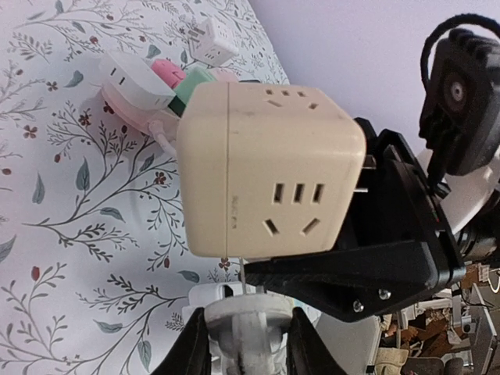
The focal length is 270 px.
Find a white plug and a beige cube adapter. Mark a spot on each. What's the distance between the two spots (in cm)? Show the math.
White plug: pixel (212, 41), depth ≈ 35.1 cm
Beige cube adapter: pixel (271, 154), depth ≈ 7.4 cm
Difference in the image plane ≈ 20.9 cm
Depth difference = 35.1 − 7.4 = 27.7 cm
Total distance = √(difference in the image plane² + depth difference²) = √(20.9² + 27.7²) = 34.7 cm
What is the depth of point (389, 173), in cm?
12.6
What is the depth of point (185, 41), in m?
0.382
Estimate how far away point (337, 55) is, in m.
0.653
